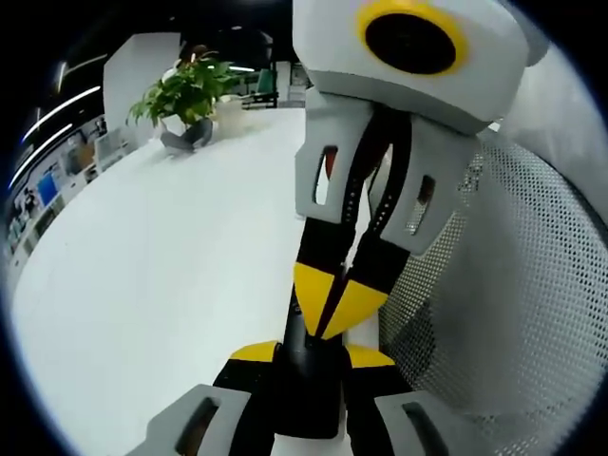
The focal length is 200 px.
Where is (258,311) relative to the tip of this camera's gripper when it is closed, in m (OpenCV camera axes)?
(-0.042, 0.003, 0.025)

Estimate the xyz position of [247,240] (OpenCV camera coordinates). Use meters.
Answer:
(-0.071, -0.004, 0.206)

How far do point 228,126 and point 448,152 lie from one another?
631 mm

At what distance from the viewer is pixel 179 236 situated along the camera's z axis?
0.206 m

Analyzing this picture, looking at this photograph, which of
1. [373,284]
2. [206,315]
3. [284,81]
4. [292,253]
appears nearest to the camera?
[373,284]

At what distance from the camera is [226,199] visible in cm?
26.6

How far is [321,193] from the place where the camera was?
0.282m

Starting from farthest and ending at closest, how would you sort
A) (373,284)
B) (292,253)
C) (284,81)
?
1. (284,81)
2. (292,253)
3. (373,284)

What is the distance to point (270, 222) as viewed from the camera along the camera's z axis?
22.8 cm

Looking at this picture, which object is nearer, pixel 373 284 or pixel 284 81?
pixel 373 284

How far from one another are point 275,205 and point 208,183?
0.492ft

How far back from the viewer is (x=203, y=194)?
0.276 metres

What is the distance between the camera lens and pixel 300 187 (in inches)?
3.88

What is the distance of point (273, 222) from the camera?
0.229m

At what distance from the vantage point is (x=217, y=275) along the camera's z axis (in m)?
0.171

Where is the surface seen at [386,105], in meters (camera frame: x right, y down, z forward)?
(0.034, -0.067, 0.075)

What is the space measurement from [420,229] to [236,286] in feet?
0.490

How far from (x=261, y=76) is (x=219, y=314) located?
6.021ft

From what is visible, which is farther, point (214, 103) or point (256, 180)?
point (214, 103)

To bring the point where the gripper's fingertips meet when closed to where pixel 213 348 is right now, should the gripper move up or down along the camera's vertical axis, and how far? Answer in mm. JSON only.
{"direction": "down", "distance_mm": 27}

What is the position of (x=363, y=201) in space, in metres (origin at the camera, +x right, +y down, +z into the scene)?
(0.067, -0.059, 0.267)

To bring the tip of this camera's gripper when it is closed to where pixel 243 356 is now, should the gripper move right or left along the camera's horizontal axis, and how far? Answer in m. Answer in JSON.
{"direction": "left", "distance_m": 0.032}

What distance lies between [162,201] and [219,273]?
214 millimetres

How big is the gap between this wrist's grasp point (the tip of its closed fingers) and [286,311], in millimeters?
34

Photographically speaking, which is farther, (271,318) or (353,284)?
(271,318)

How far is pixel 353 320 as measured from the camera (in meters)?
0.111

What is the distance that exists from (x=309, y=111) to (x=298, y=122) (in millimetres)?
786
